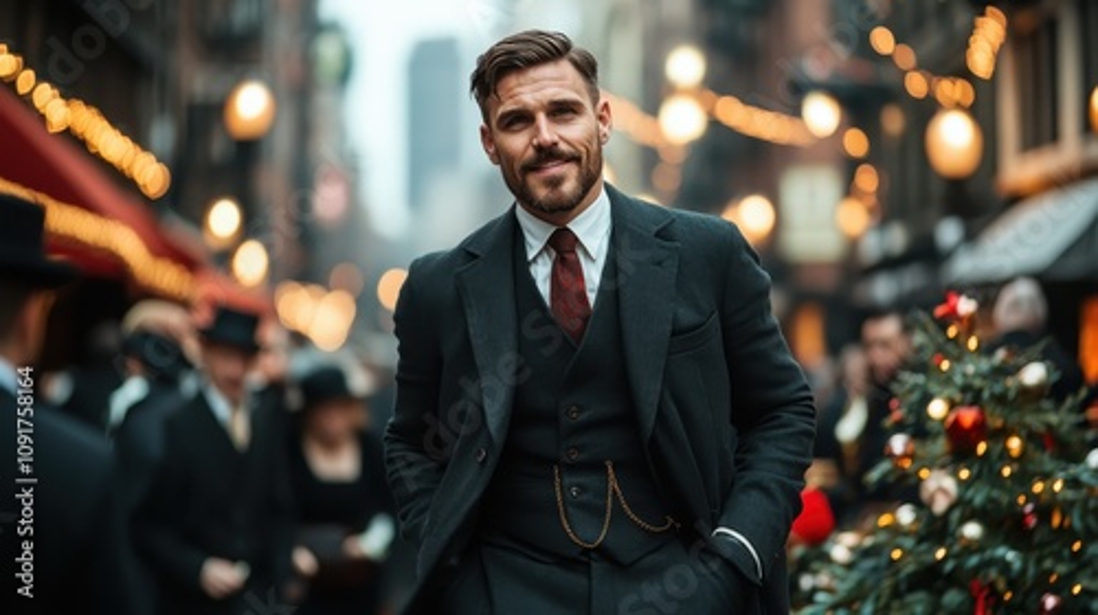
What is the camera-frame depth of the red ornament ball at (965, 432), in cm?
712.5
